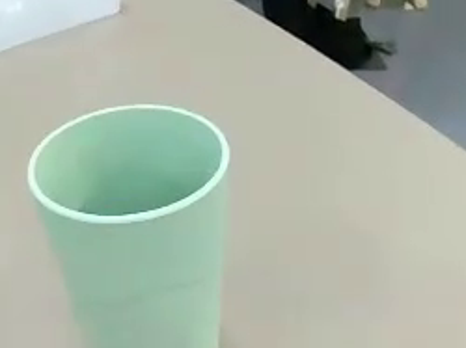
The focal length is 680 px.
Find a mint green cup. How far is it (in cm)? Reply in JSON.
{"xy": [129, 177], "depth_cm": 32.8}
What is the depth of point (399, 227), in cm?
48.3
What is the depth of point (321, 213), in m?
0.500
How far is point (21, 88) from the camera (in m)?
0.678
